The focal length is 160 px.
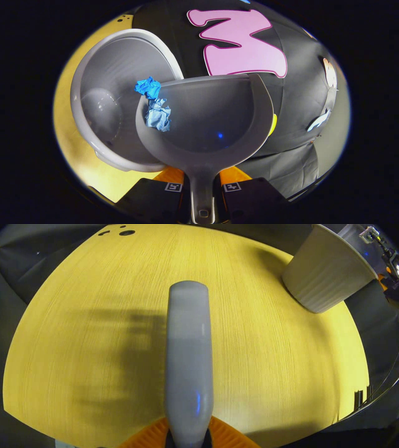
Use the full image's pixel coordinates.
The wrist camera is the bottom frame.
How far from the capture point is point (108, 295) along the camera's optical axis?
225mm

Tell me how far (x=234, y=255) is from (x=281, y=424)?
430 mm

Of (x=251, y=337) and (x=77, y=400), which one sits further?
(x=251, y=337)

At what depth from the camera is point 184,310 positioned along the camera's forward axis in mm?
120

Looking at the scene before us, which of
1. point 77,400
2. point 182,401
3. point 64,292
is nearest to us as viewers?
point 182,401

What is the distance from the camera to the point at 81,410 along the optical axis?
0.14 metres

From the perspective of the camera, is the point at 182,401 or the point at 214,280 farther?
the point at 214,280

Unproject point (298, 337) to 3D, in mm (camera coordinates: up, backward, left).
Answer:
(-1, -270, -195)

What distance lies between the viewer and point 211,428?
0.10 metres

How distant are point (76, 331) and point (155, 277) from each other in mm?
170

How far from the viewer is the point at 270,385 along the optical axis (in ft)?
0.69

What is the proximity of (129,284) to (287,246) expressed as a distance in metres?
0.61

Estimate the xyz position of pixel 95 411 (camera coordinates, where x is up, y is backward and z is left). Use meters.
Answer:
(-0.104, -0.142, 0.127)

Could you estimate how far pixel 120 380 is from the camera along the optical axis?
169mm

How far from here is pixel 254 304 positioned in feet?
0.92

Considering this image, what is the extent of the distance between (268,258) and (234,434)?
20.39 inches

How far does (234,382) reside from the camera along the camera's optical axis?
201mm
